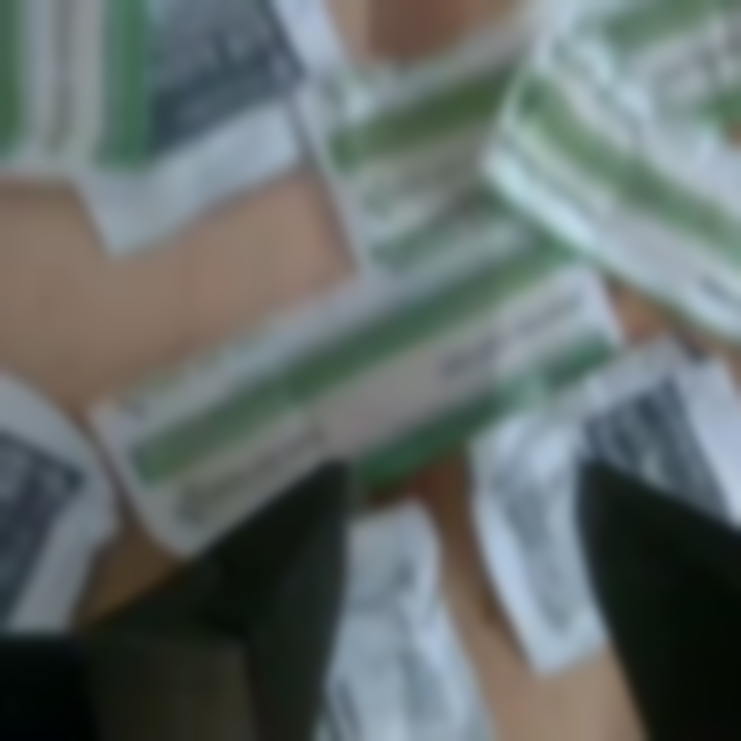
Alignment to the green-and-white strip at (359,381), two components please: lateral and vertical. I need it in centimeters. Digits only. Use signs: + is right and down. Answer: -1.9, -1.3
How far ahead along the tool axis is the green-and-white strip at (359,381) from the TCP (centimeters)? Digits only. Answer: 1.2
